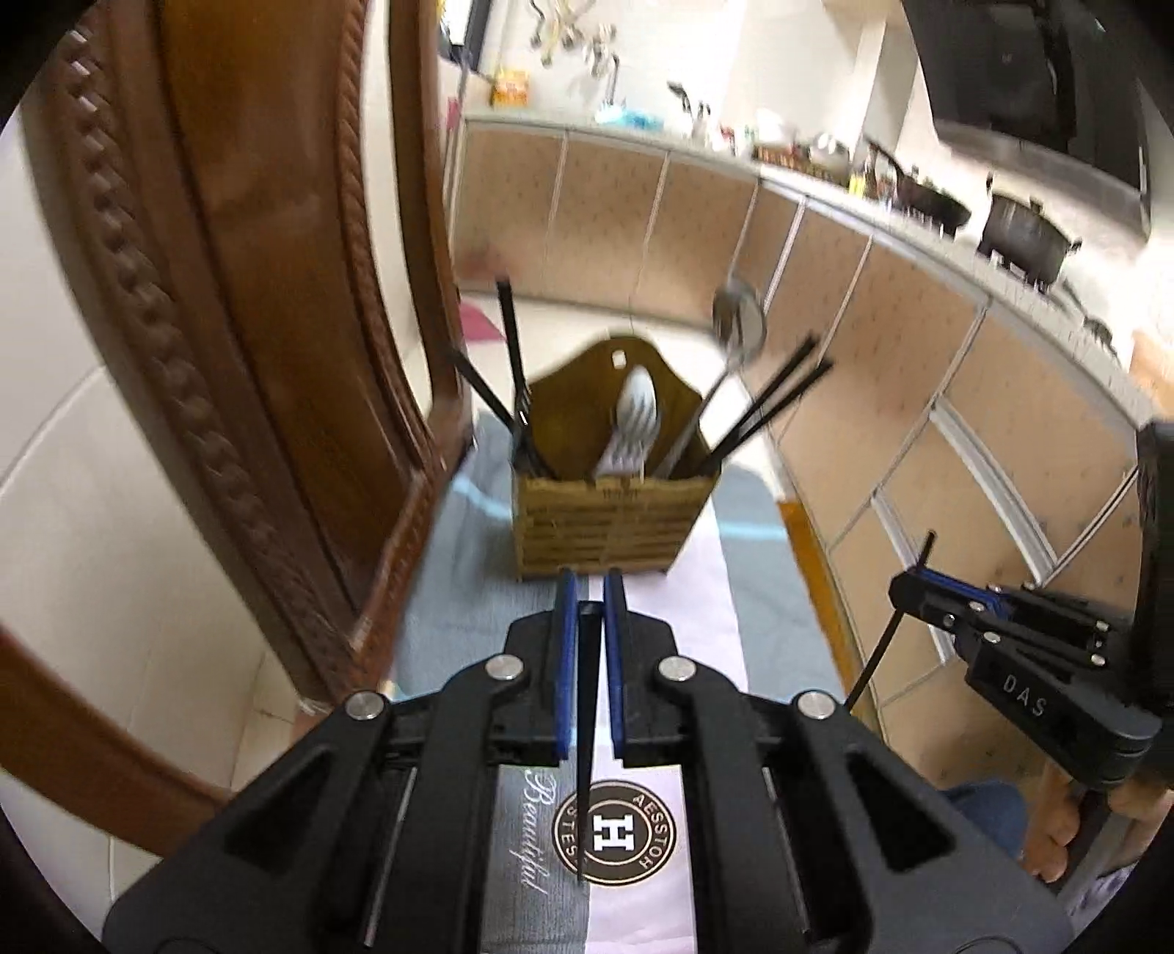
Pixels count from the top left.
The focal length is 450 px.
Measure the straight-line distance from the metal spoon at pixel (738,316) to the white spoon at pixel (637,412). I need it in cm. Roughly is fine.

The distance is about 11 cm.

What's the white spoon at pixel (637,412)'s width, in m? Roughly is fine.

Looks like 0.03 m.

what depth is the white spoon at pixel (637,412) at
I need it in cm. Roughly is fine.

I'd estimate 31 cm.

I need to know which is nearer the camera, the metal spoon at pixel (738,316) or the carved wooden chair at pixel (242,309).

Going with the carved wooden chair.

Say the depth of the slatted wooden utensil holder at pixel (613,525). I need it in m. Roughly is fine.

About 0.34 m.

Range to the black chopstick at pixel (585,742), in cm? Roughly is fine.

I'd say 12 cm.

